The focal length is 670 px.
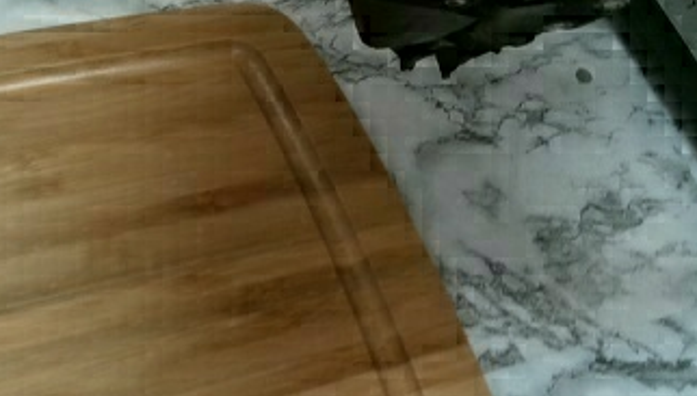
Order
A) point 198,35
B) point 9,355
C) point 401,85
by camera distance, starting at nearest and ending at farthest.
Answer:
point 9,355, point 198,35, point 401,85

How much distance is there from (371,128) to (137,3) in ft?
0.308

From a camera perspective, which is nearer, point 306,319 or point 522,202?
point 306,319

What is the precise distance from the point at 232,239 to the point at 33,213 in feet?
0.172

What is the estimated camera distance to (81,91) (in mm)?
189

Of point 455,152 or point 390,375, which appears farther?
point 455,152

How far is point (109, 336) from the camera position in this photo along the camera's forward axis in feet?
0.530

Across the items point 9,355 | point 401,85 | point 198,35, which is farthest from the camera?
point 401,85

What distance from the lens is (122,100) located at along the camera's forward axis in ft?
0.624

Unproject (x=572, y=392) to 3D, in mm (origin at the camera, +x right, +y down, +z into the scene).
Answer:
(62, 54, 191)

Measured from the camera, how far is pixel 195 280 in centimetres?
17.0

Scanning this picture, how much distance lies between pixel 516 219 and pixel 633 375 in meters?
0.055

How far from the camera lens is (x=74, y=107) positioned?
0.187 meters

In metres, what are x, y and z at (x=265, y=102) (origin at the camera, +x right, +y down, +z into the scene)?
(-0.025, -0.028, 0.197)

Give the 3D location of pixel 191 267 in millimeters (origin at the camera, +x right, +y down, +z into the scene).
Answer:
(-41, 18, 172)

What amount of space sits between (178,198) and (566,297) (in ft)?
0.385

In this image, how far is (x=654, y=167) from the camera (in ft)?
0.749

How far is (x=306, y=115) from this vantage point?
197 mm

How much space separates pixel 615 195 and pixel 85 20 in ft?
0.612

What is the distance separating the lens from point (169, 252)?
0.173 metres

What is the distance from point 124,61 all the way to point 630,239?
0.166m

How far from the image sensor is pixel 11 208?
0.172 meters

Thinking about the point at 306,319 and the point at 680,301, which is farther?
the point at 680,301
